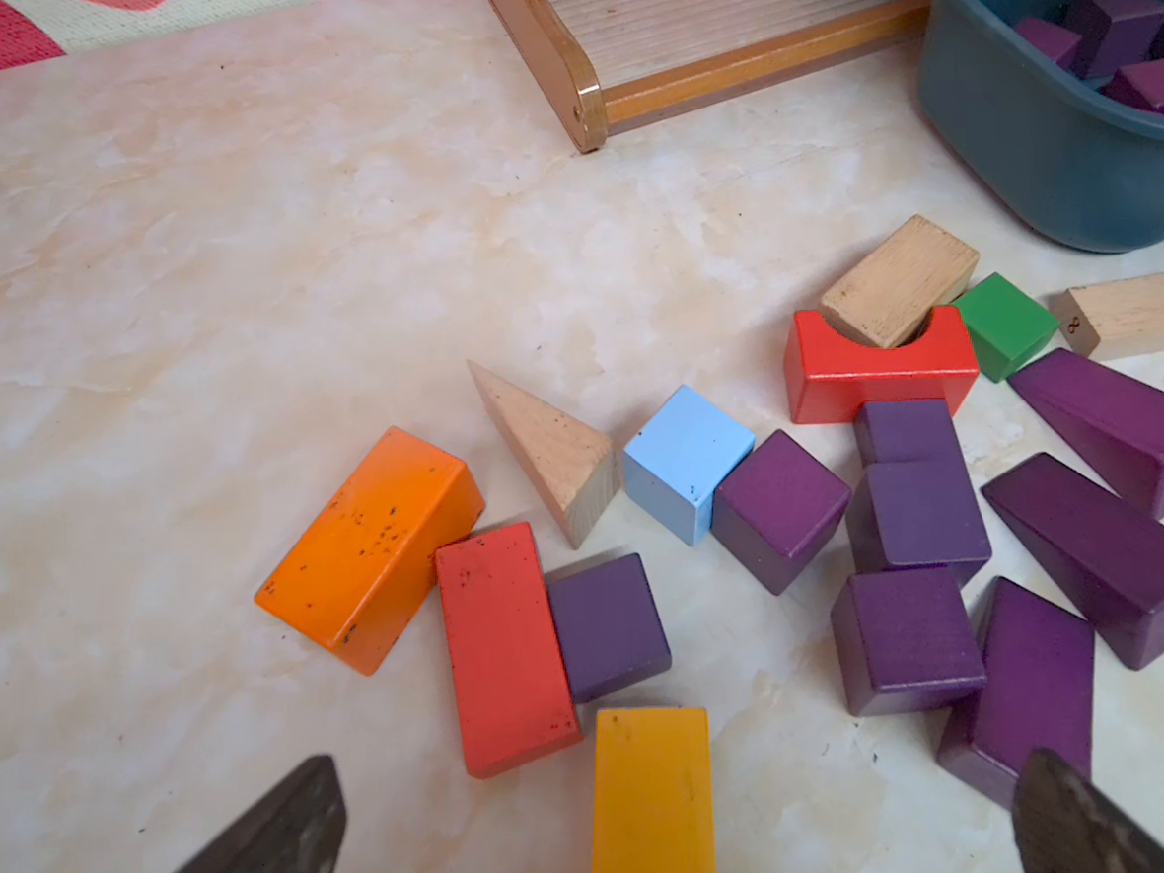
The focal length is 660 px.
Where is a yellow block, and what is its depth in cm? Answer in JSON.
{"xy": [652, 869], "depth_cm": 15.6}
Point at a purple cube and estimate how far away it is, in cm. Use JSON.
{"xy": [1033, 708], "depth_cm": 17.2}
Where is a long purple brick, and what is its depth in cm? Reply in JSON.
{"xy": [1131, 573], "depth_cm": 19.0}
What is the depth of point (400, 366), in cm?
25.7
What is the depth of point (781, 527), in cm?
18.9
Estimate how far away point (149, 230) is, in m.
0.299
